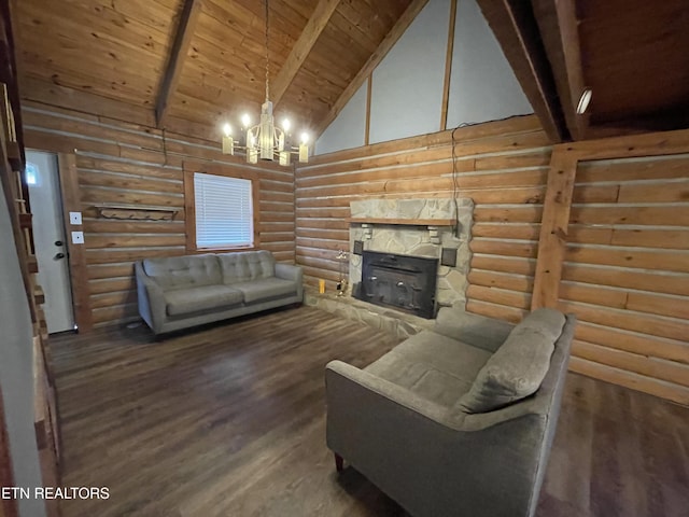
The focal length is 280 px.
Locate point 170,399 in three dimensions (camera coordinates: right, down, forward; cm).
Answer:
(-137, 111, 221)

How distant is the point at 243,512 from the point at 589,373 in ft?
10.3

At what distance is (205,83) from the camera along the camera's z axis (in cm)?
362

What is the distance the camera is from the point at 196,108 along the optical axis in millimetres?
3855

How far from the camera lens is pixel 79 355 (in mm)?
2803

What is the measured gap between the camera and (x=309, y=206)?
518cm

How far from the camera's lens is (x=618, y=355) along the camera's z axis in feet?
8.40

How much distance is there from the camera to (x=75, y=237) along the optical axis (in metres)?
3.24

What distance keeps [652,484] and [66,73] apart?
5886 mm

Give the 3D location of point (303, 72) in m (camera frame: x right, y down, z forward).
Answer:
(-0.58, -2.60, 3.92)

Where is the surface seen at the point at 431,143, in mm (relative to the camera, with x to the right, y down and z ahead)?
(1086, -1436, 3518)

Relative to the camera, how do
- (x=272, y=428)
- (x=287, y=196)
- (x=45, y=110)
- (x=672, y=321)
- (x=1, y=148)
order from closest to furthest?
(x=1, y=148) → (x=272, y=428) → (x=672, y=321) → (x=45, y=110) → (x=287, y=196)

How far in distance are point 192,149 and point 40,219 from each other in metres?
1.89

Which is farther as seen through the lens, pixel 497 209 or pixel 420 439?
pixel 497 209

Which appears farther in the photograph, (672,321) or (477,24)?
(477,24)

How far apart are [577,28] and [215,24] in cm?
337

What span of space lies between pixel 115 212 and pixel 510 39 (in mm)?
4188

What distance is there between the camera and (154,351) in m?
2.95

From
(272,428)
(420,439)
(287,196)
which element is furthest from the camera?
(287,196)

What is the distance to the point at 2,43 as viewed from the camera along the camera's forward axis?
104cm

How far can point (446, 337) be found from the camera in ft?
7.77

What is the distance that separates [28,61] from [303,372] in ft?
13.4

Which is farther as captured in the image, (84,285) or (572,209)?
(84,285)
